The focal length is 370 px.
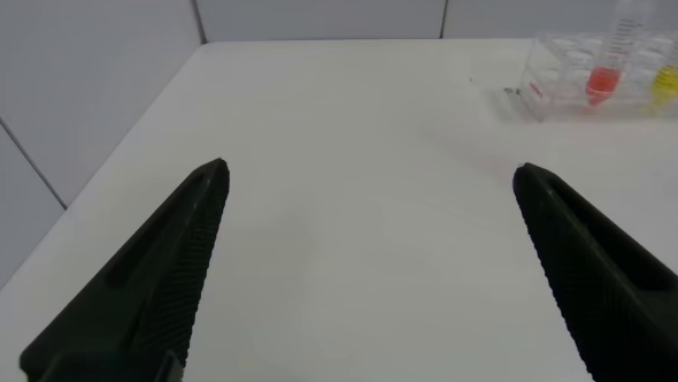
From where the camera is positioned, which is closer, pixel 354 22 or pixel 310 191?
pixel 310 191

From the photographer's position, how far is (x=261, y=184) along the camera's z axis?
347mm

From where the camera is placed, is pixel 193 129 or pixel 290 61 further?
pixel 290 61

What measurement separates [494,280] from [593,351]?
199 mm

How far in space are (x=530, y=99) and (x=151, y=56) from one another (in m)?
0.460

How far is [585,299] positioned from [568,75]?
1.309 ft

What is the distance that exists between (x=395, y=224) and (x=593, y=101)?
294 millimetres

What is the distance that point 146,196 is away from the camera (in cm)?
33.7

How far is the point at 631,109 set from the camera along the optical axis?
0.425 metres

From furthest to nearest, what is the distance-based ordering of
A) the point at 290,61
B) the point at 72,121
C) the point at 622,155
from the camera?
the point at 290,61 → the point at 622,155 → the point at 72,121

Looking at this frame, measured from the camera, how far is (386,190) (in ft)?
1.110

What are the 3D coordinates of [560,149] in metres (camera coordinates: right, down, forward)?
(0.227, -0.043, 0.380)

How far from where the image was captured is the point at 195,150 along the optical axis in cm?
38.6

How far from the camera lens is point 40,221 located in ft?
0.975

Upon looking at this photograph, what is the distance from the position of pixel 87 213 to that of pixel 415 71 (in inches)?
16.43

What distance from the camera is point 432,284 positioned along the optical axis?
26.7 cm

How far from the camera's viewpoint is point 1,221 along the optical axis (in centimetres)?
26.4

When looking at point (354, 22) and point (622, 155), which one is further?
point (354, 22)

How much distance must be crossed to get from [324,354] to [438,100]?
33.3 cm

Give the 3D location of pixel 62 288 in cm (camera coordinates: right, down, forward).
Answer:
(-20.2, 7.1, 26.8)

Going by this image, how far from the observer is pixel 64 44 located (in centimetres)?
31.3

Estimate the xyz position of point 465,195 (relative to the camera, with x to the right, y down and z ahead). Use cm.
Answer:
(11.4, 0.4, 33.3)

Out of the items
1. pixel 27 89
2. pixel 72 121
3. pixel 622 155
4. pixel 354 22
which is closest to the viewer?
pixel 27 89
